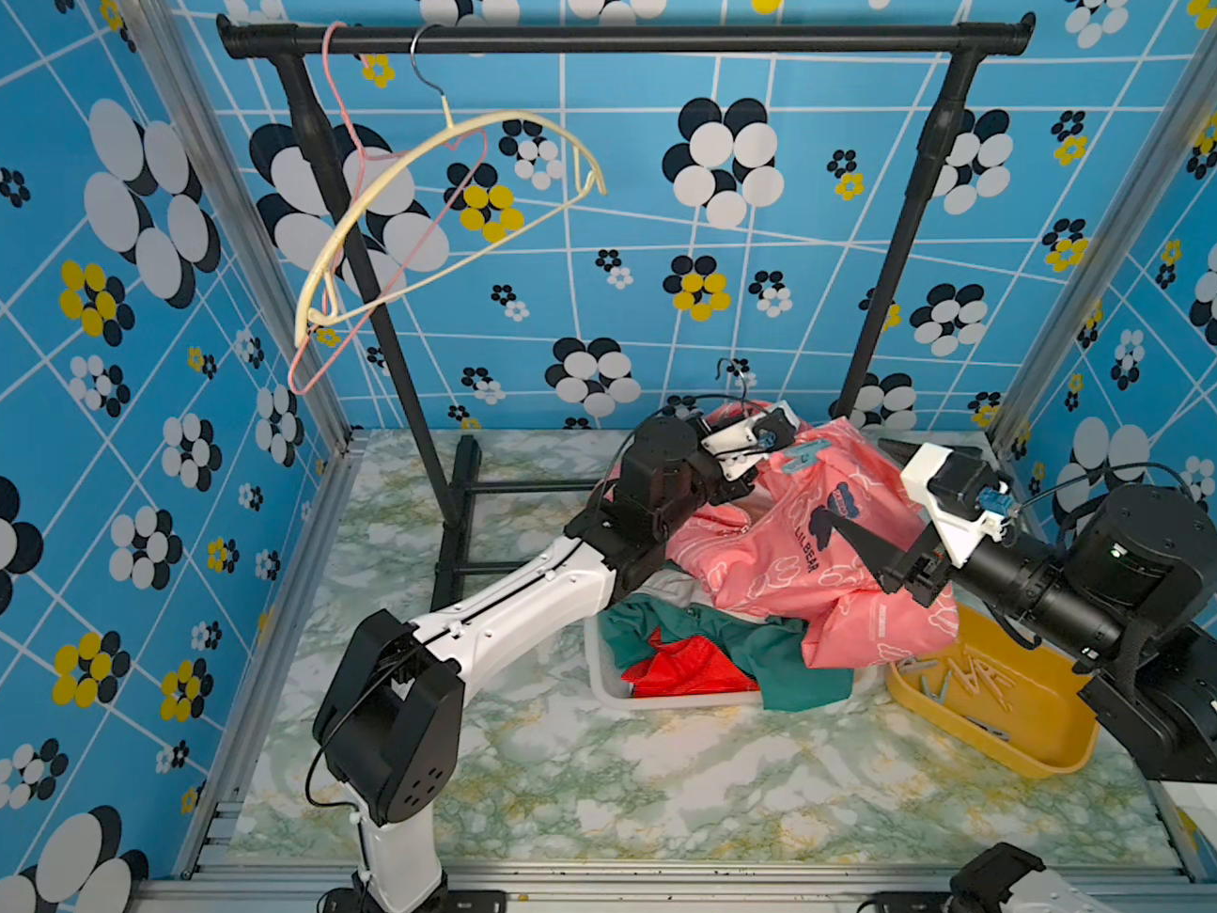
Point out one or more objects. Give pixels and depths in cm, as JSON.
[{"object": "red white rainbow jacket", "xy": [689, 667], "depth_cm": 84.3}]
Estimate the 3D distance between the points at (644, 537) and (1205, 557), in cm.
40.3
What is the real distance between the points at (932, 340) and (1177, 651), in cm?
79.2
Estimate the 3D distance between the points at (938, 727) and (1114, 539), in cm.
57.7
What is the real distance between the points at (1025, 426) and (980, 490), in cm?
92.1
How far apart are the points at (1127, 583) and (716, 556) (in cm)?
42.3
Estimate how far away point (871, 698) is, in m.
0.923
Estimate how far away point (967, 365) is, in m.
1.155
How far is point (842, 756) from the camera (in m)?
0.873
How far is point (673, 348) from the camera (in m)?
1.146
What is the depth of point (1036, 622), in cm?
46.7
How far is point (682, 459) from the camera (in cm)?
60.7
